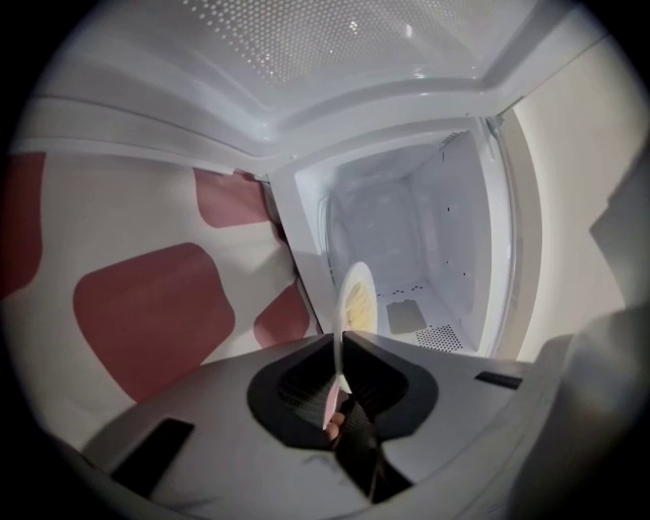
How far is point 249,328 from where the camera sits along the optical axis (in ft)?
0.340

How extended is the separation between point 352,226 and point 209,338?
1.169ft

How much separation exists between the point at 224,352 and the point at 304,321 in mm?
105

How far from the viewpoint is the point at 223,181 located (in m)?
0.101

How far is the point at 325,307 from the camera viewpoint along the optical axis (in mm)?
170

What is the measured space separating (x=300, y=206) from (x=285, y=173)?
3.5cm

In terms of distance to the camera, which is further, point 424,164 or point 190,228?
point 424,164

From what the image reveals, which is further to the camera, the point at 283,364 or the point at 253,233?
the point at 253,233

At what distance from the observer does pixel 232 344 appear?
85 millimetres

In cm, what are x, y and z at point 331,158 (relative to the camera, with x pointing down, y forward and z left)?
(-8.9, 12.4, -0.1)

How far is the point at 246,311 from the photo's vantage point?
10.5 centimetres

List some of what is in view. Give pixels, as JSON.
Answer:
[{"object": "plate", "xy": [355, 303]}]

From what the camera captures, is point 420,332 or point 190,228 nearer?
point 190,228

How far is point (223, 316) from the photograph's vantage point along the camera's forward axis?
0.283ft

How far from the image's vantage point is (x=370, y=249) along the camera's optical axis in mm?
389

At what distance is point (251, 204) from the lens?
130mm

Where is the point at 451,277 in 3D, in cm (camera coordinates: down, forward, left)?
(3.8, 24.4, -22.7)

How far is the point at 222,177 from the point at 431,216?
1.125 ft
